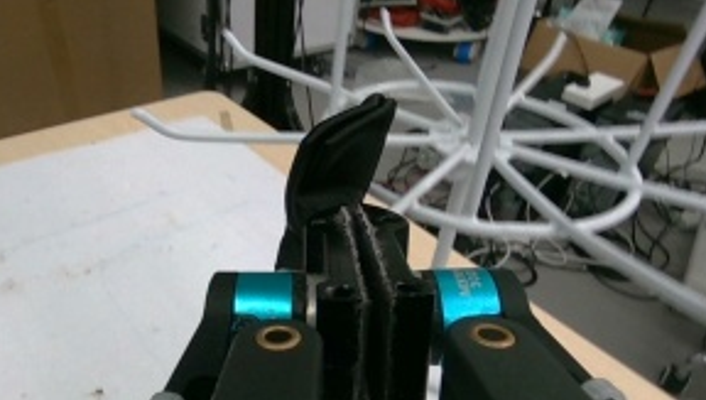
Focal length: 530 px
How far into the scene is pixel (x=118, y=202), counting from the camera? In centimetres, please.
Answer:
~46.0 cm
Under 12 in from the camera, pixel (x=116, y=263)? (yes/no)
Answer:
no
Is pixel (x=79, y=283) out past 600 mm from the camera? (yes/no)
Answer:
no
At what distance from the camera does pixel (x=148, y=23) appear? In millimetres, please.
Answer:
~1909 mm
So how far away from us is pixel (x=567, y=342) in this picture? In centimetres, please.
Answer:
~40.8 cm
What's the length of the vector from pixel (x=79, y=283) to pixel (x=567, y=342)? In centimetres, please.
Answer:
~36.6 cm
